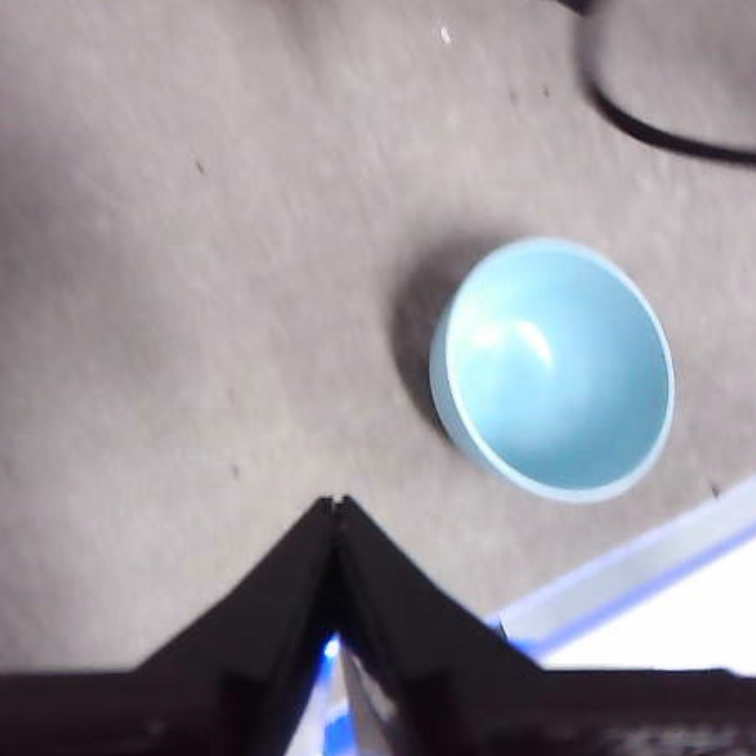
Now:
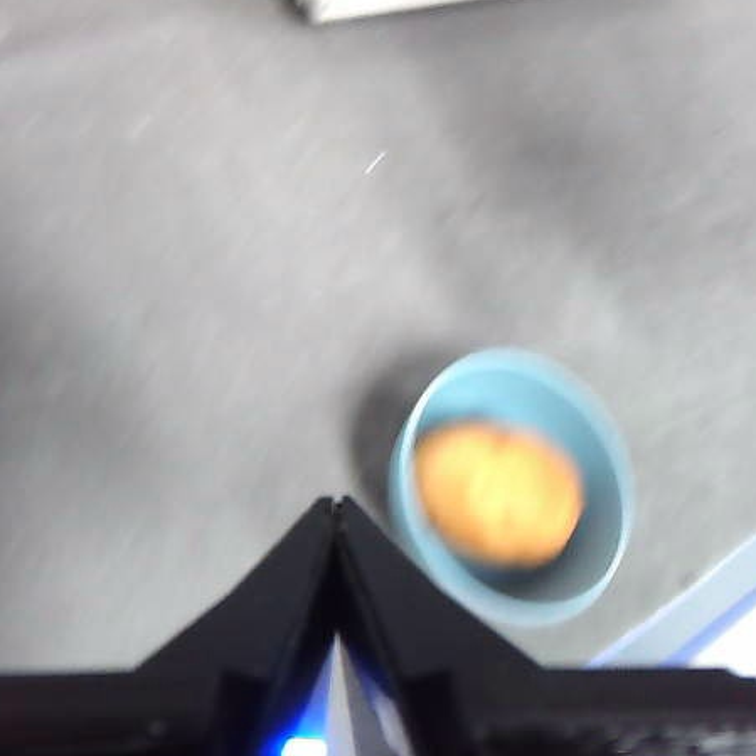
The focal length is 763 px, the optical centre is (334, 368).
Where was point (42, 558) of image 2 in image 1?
[82, 393]
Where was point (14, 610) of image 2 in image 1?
[52, 438]
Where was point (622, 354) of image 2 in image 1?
[681, 261]
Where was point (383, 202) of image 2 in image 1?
[450, 75]
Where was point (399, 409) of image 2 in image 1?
[446, 288]
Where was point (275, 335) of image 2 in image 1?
[326, 202]
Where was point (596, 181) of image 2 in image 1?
[678, 76]
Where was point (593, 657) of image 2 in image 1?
[612, 554]
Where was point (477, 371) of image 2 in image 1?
[531, 254]
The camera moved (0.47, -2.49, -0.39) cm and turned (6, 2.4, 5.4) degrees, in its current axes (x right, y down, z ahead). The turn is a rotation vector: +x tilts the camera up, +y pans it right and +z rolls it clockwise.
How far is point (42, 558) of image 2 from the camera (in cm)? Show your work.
In image 1: (82, 393)
Lens distortion: small
With the camera's turn undone = (82, 393) rotated by (-6, -2.4, -5.4) degrees = (51, 500)
Disparity in y = 500 - 558 = -58 px
Pixels from centre = 500 - 368 = 132 px
Depth = (focal length * move down - pixels from centre * move ahead) / disparity = (763 * (-2.49) - 132 * (-0.39)) / (-58) = (-1899.87 - (-51.48)) / (-58) = -1848.39 / (-58) = 31.9 cm
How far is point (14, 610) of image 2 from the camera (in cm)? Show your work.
In image 1: (52, 438)
Lens distortion: small
With the camera's turn undone = (52, 438) rotated by (-6, -2.4, -5.4) degrees = (22, 550)
Disparity in y = 550 - 610 = -60 px
Pixels from centre = 550 - 368 = 182 px
Depth = (focal length * move down - pixels from centre * move ahead) / disparity = (763 * (-2.49) - 182 * (-0.39)) / (-60) = (-1899.87 - (-70.98)) / (-60) = -1828.89 / (-60) = 30.5 cm
